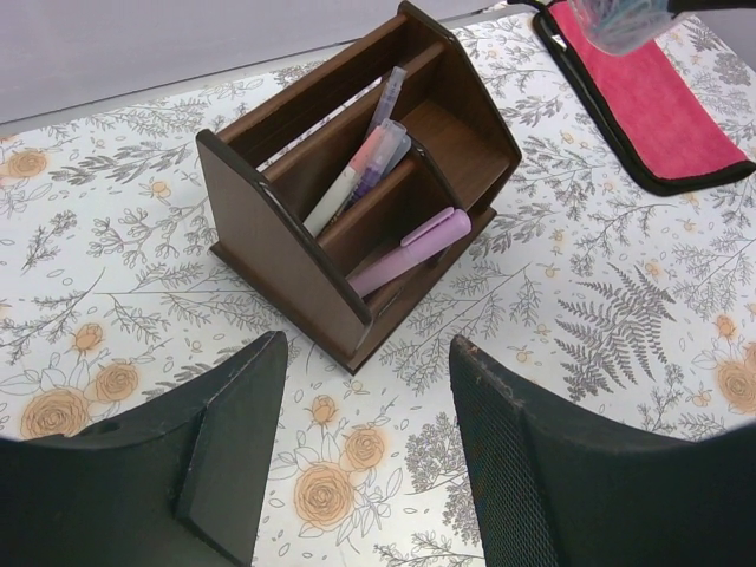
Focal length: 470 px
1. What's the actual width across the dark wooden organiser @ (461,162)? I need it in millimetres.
223 millimetres.
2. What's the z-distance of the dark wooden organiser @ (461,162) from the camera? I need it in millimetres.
332 millimetres.
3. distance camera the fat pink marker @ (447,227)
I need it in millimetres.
290 millimetres.
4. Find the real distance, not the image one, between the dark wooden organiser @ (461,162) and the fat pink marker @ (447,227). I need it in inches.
2.7 inches.
